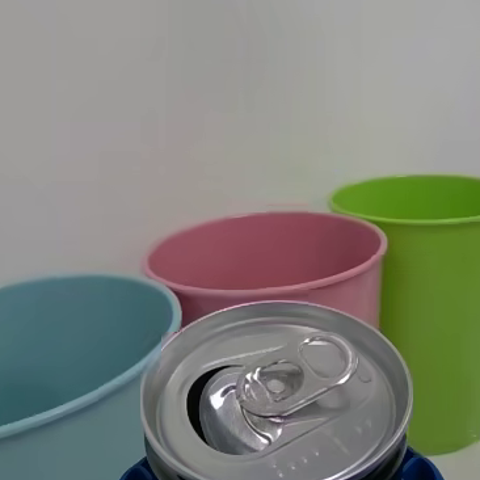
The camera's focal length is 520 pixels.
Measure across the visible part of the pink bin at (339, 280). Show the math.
Actual size: about 15.3 cm
Edges: (144, 266), (379, 269)
Apparent size = sqrt((379 - 144)^2 + (269 - 266)^2) = 235 px
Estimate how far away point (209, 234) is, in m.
0.412
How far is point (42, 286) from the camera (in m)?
0.324
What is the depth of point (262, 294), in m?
0.276
